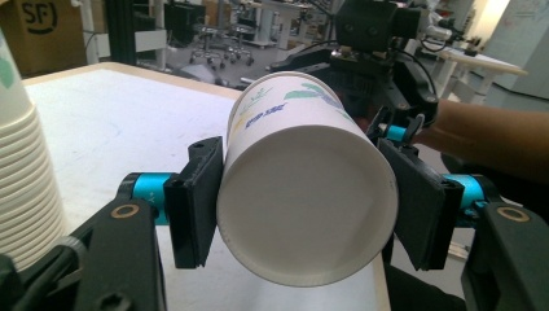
In the real scene, the point at (244, 57) and the cup near (304, 195) are separated by 4.07 m, point to point.
The range from the camera to the cup near (304, 195) is 0.08 m.
Of the point at (307, 93) and the point at (216, 90), the more remote from the camera is the point at (216, 90).
In this photo, of the point at (67, 57) and the point at (510, 82), the one closer to the camera is the point at (67, 57).
The distance from the camera to the point at (244, 57) exceeds that to the point at (49, 68) by 1.79 m.
The distance separating the point at (510, 82) and the point at (49, 68) is roughly 5.74 m.
